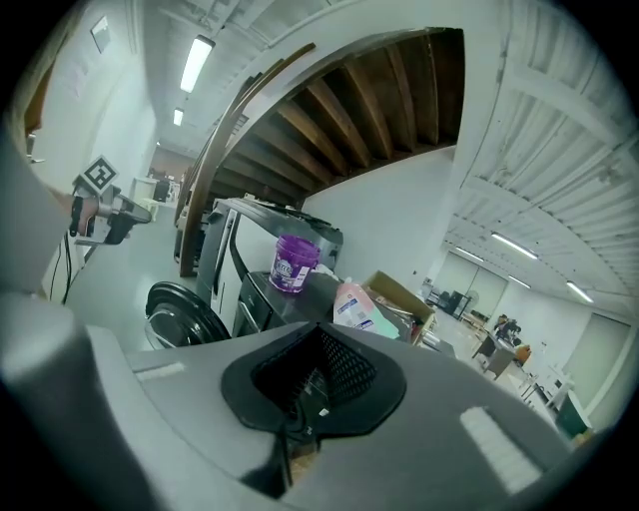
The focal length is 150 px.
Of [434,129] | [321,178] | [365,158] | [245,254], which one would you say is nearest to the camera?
[245,254]

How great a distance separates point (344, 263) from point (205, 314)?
5.062 feet

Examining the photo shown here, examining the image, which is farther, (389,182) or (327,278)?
(389,182)

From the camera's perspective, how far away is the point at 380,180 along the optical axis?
160.6cm

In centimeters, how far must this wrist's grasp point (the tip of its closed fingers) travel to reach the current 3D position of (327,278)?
70.7

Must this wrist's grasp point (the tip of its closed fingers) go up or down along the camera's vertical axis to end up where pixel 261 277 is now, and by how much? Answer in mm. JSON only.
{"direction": "down", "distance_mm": 52}

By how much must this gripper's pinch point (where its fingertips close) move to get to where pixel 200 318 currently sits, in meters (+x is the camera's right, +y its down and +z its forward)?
(-0.447, 0.210, 0.349)

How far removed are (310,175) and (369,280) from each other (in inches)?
58.24

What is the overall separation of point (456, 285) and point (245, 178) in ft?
23.823

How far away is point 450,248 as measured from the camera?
177.93 inches

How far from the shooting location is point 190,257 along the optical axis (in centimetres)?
137.7

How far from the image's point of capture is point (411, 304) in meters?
1.004

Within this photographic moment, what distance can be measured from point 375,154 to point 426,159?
58.3 centimetres

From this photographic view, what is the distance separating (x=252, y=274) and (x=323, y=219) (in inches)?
63.29

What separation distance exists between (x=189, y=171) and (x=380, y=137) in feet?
11.181

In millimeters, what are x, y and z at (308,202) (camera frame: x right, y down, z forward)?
(-173, -724, 2216)

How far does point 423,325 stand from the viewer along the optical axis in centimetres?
86.2

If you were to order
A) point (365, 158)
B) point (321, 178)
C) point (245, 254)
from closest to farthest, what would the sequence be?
point (245, 254) → point (365, 158) → point (321, 178)

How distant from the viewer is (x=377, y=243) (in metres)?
1.621

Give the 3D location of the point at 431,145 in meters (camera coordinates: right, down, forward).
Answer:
(1.224, -1.143, 1.217)

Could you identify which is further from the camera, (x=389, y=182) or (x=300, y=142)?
(x=389, y=182)

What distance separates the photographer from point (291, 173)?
1.657 m

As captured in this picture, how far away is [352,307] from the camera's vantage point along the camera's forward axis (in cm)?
42.2

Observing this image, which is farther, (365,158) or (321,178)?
(321,178)

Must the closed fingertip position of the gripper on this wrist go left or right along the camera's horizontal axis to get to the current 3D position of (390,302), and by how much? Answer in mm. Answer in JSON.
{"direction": "right", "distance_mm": 556}

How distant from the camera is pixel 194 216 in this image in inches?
49.82

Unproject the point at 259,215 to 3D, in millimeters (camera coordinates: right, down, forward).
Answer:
(-320, -185, 757)
